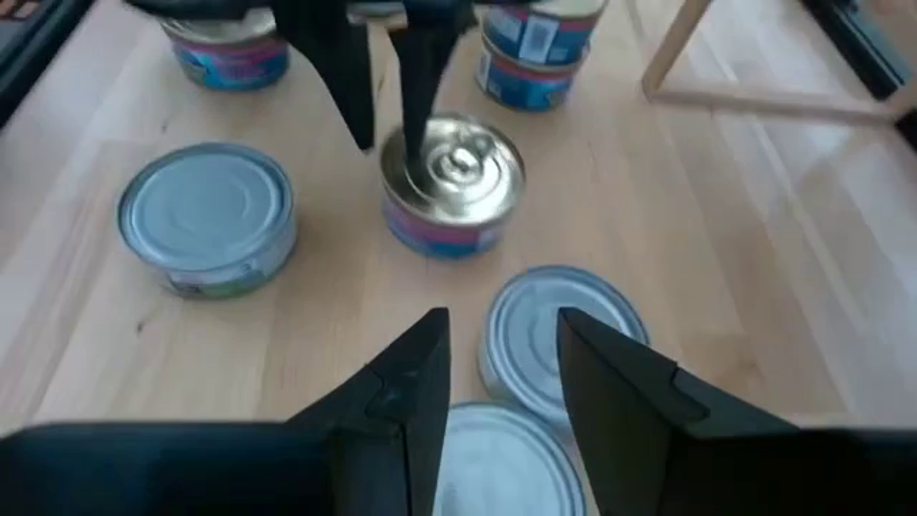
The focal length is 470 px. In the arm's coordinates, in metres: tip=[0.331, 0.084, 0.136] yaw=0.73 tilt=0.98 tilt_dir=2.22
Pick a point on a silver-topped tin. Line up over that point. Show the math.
Silver-topped tin: pixel (507, 473)
Going straight down, the gripper lands at: (453, 447)
Gap right in the picture ≈ 0.024 m
Gap up in the picture ≈ -0.009 m
Picture right, in the arm's axes = (cos(yaw), sin(yaw)) = (cos(0.73), sin(0.73)) = (0.745, 0.667)
Picture up, in the arm's axes = (-sin(yaw), cos(yaw)) = (-0.667, 0.745)
Move = gap right * picture right + gap up * picture up = 0.024 * (0.745, 0.667) + (-0.009) * (-0.667, 0.745) = (0.024, 0.009) m
New position = tip + move = (0.331, 0.084) + (0.024, 0.009) = (0.355, 0.093) m
Length of the move = sqrt(0.024^2 + 0.009^2) = 0.026 m
Already lined up (within 0.02 m)? 0.026 >= 0.02, so no
